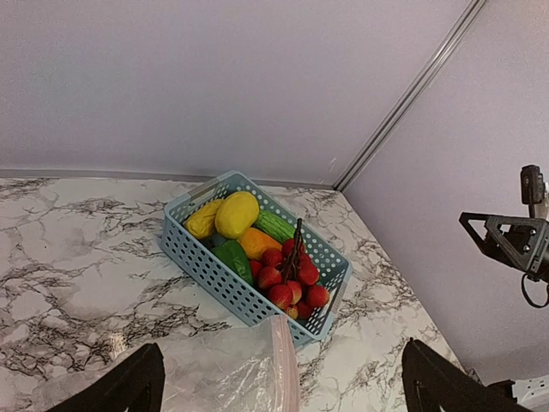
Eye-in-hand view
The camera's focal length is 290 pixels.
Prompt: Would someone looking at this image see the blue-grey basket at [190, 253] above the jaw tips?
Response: Yes.

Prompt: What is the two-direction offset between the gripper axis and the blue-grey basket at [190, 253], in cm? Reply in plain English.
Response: Move the gripper 13.4 cm to the left and 13.5 cm down.

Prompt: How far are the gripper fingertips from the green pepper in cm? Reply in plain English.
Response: 33.1 cm from the fingertips.

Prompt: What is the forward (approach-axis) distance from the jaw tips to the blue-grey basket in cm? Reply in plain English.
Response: 28.4 cm in the pointing direction.

